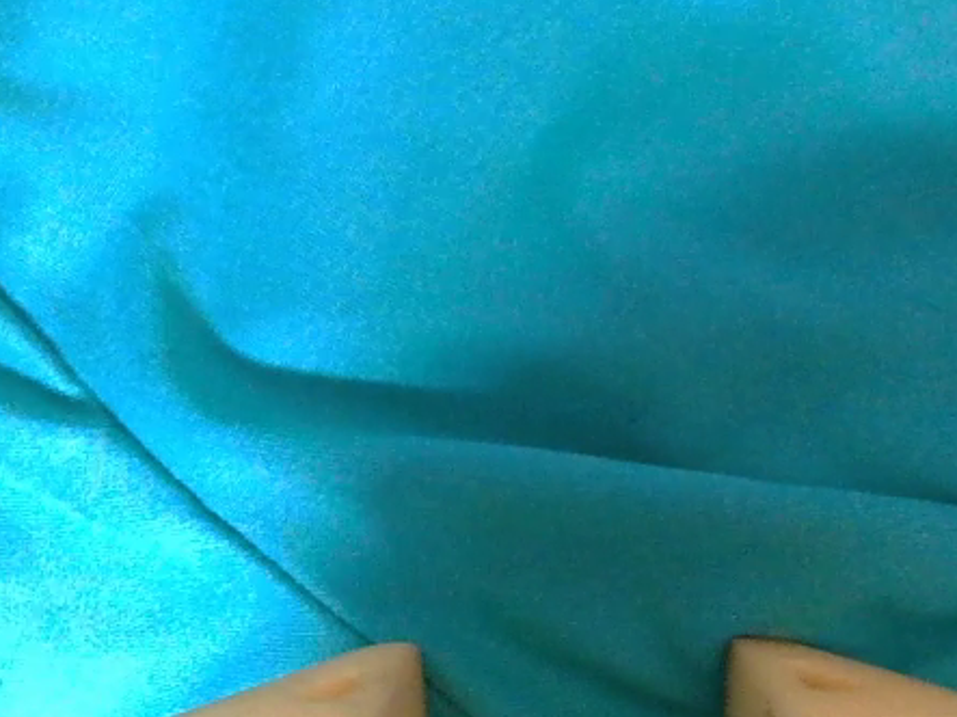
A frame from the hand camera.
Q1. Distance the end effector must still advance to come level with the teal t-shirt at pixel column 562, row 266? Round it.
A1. 2cm ahead.

